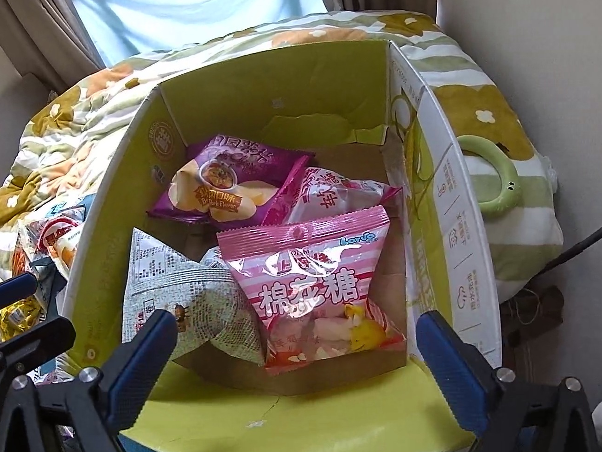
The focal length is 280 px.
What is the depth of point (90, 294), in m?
0.156
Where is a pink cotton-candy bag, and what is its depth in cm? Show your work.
Location: (305, 277)
Edge pixels: (302, 223), (325, 358)
Span in pixels = sqrt((325 - 302)**2 + (358 - 223)**2) = 137 px
Physical span ~ 9.2 cm
Distance = focal length * physical span / span in pixels = 280 * 9.2 / 137 = 18.8 cm
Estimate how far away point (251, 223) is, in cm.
21.9
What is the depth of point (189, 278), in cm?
17.8
